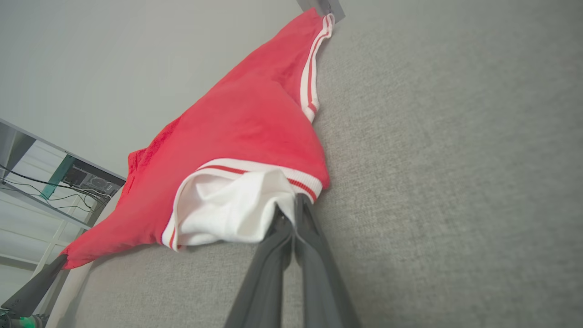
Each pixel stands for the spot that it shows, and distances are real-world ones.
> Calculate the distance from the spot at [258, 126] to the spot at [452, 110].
approximately 11.1 cm
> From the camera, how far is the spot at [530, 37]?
approximately 9.1 cm
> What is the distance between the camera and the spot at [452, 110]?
approximately 9.7 cm
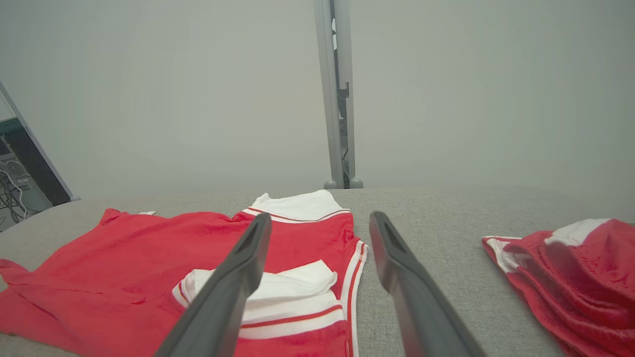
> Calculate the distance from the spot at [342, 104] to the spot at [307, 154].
approximately 16.5 cm
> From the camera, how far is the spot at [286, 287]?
approximately 20.6 cm
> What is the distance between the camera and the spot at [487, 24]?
approximately 48.8 cm
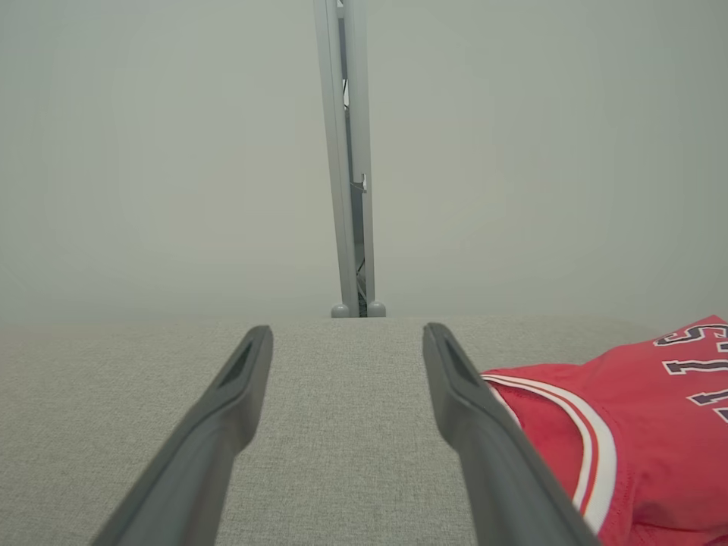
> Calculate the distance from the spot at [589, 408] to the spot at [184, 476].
approximately 26.6 cm
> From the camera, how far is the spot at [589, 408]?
approximately 24.7 cm
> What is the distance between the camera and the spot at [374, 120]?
approximately 65.5 cm
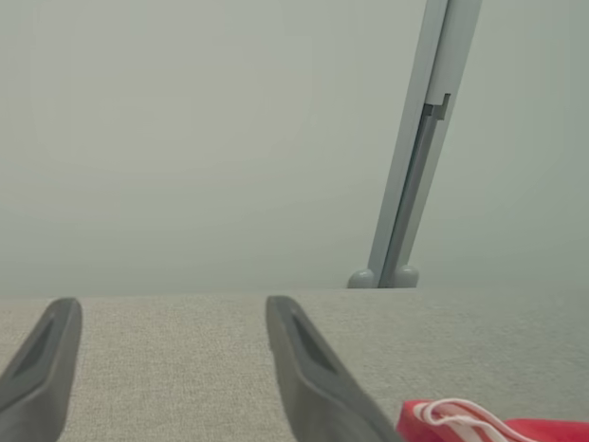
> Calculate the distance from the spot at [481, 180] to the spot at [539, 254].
approximately 18.9 cm
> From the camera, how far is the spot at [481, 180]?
approximately 77.4 cm
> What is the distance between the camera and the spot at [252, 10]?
approximately 58.0 cm
